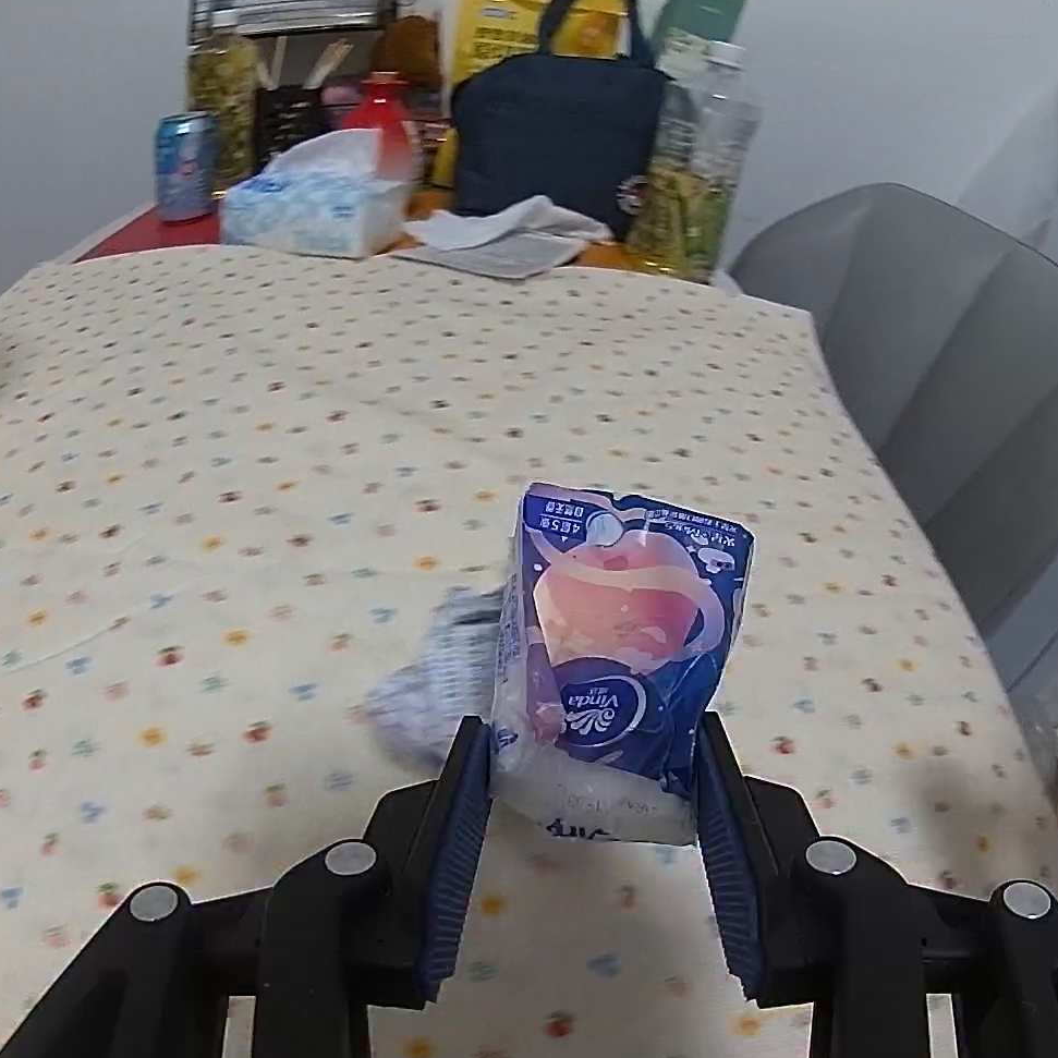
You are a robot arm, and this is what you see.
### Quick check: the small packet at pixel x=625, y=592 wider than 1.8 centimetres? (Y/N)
Y.

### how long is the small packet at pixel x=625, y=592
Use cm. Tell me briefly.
Somewhere around 7.1 centimetres.

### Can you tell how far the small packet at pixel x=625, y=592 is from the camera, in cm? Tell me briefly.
Approximately 12.9 centimetres.

